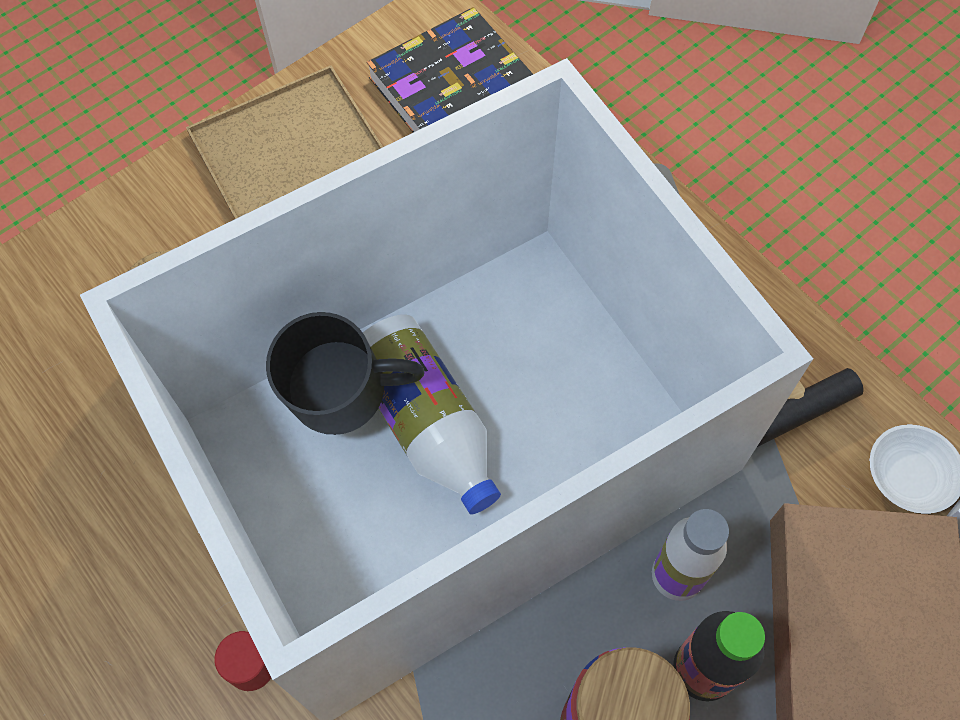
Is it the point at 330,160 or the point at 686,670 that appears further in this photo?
the point at 330,160

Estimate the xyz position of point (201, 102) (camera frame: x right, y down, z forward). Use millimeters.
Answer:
(-481, -444, 1830)

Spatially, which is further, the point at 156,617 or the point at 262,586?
the point at 156,617

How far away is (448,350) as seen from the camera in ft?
3.120

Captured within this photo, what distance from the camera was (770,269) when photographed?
0.991 m

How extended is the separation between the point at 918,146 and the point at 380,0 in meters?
0.951

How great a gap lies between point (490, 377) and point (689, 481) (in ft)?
0.688

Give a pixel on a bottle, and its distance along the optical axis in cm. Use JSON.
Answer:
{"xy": [433, 416], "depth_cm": 85.1}

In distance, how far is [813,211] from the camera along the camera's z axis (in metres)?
1.725

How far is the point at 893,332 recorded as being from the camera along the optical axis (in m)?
1.629

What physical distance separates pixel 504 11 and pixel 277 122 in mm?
969

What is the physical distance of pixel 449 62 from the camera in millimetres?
1066

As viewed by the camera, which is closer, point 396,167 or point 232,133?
point 396,167

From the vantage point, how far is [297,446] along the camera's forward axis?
91.3cm

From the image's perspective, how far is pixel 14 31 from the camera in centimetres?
190.2

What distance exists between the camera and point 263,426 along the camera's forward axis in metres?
0.921

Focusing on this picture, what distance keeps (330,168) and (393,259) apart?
0.630 feet

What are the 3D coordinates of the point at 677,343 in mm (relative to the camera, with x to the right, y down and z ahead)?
(160, -13, 859)
